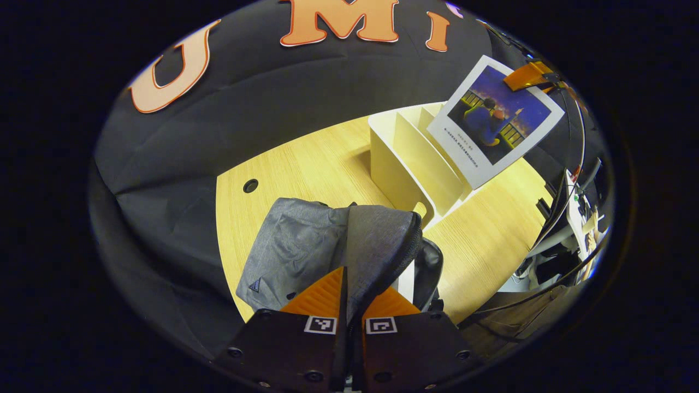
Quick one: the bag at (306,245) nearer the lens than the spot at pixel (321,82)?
Yes.
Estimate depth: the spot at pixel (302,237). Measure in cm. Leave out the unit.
34.3
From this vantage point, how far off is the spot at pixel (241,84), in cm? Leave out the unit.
30.2
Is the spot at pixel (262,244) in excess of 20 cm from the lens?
Yes.
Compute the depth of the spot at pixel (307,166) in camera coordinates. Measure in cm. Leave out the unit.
51.1
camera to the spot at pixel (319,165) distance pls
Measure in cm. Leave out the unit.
50.9
